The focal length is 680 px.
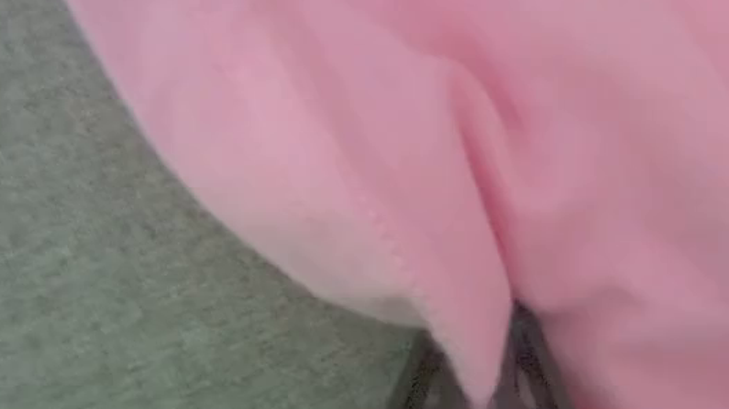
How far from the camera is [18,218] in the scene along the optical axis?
100 mm

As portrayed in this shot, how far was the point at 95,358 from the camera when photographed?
0.317ft

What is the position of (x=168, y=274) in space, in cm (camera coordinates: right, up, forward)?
(-2.6, -1.0, 9.8)

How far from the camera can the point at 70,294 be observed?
0.322ft

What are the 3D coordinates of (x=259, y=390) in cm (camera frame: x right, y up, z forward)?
(-1.4, -2.5, 9.6)

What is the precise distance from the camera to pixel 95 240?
3.90 inches

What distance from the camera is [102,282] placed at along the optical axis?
98 mm

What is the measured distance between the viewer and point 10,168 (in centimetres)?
10.1

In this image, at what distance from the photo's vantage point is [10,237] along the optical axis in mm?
99

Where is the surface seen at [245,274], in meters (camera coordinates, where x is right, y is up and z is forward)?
(-0.016, -0.010, 0.097)

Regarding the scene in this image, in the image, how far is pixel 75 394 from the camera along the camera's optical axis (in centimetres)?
9.6

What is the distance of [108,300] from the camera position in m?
0.10
